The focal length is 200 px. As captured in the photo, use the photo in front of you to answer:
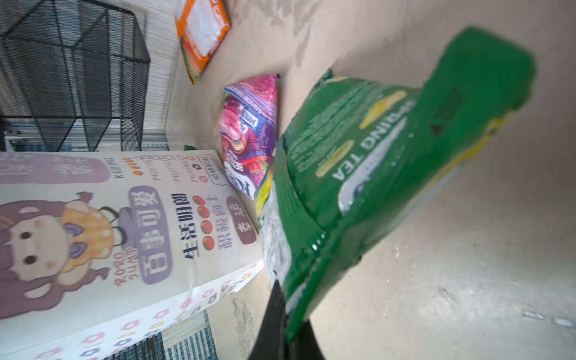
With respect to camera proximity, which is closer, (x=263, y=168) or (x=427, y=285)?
(x=427, y=285)

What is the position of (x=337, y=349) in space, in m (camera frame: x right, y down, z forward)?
(0.052, 0.160, 0.201)

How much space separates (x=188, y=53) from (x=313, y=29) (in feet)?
0.88

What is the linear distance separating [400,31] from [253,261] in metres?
0.26

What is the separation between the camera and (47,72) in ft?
1.51

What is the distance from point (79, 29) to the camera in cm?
39.9

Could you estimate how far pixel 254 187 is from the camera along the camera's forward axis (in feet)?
0.80

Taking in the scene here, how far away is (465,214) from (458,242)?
0.02 metres

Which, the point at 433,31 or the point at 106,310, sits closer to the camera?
the point at 433,31

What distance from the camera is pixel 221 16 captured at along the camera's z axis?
280mm

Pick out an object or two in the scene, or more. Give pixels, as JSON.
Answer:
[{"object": "green packet", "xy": [373, 162]}]

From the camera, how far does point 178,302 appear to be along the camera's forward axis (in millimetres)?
202

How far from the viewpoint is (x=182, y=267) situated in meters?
0.20

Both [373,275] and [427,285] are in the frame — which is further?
[373,275]

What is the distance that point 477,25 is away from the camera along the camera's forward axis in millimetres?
99

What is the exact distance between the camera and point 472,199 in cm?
11.1

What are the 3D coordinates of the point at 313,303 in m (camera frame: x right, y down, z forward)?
(0.010, 0.041, 0.070)

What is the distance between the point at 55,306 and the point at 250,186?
0.18 m
